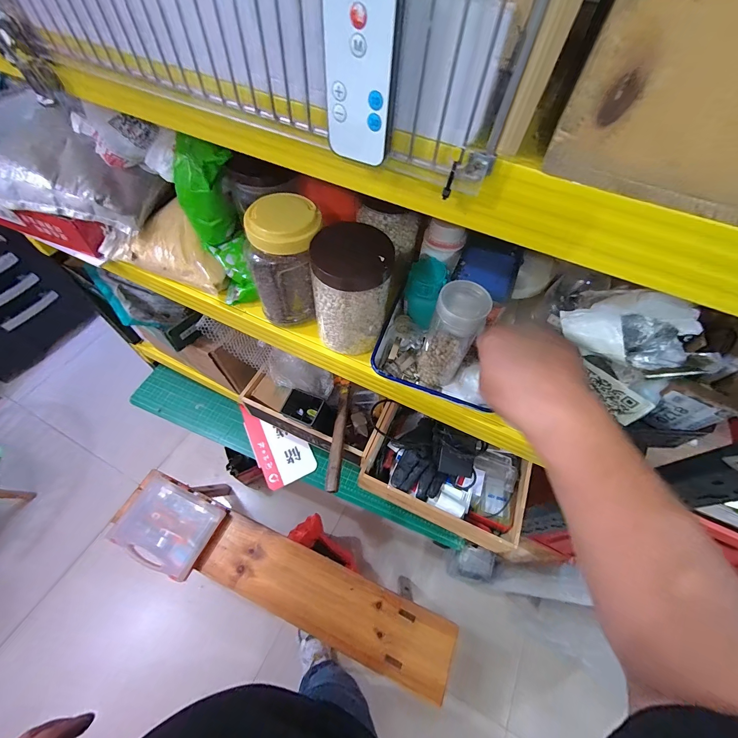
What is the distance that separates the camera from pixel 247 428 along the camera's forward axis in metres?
0.973

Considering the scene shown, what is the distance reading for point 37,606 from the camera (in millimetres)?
1264

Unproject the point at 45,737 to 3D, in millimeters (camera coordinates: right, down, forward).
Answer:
(-350, 399, 348)

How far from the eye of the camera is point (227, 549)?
95.9 centimetres

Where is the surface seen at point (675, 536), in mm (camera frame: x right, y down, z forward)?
(206, 113, 216)

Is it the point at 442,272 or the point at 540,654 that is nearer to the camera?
the point at 442,272

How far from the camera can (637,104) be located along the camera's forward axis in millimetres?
146

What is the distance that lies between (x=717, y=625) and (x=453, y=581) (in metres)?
1.297

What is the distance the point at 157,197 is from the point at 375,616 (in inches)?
42.99

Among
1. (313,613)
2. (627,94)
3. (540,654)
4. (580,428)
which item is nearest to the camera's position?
(627,94)

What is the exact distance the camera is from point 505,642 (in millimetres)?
1170

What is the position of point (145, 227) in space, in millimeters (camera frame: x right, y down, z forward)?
(-352, -223, 507)

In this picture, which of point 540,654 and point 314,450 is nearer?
point 314,450

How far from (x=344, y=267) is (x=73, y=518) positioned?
6.048 ft

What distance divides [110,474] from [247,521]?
3.164ft

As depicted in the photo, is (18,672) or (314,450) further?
(18,672)

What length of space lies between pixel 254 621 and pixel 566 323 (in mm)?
1498

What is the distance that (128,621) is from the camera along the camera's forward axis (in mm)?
1287

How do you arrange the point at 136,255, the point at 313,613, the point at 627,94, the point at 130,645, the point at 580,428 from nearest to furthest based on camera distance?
1. the point at 627,94
2. the point at 580,428
3. the point at 136,255
4. the point at 313,613
5. the point at 130,645

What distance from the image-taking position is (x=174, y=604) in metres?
1.303

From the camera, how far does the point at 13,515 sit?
58.91 inches

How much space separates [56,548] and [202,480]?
0.613m

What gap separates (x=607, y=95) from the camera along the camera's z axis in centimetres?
14.9
